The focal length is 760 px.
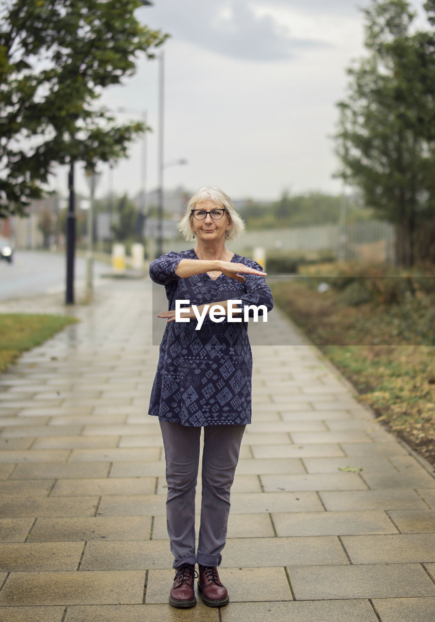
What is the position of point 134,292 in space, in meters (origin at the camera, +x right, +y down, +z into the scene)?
(-2.25, -0.50, 20.58)

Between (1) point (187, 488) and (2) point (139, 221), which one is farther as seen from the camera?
(2) point (139, 221)

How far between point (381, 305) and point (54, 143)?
656 centimetres

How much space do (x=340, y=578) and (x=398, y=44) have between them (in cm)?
986

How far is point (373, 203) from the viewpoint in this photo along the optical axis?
19.1m

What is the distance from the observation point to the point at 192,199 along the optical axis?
3.16m

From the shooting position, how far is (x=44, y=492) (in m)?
4.43

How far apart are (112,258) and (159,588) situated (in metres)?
48.2

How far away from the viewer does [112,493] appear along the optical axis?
4430 millimetres

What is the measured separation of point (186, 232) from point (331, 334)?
8662 millimetres

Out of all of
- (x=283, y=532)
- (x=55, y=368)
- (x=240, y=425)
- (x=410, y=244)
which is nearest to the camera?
(x=240, y=425)

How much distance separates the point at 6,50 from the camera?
8062mm

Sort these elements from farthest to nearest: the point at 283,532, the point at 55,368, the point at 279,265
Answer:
the point at 279,265, the point at 55,368, the point at 283,532

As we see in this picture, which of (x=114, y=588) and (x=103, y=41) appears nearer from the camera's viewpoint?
(x=114, y=588)

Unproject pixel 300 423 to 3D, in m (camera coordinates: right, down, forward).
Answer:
(0.67, 0.92, 6.12)

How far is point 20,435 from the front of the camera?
18.8ft

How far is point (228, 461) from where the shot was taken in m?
3.16

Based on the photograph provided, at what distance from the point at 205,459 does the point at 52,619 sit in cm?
86

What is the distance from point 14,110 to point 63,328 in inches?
161

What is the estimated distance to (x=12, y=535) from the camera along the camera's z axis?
3.81 metres

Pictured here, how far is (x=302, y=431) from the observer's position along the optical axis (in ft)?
19.3

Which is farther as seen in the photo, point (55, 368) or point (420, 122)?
point (420, 122)

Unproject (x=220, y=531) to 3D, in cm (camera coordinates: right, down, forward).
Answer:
(1, 93, 319)
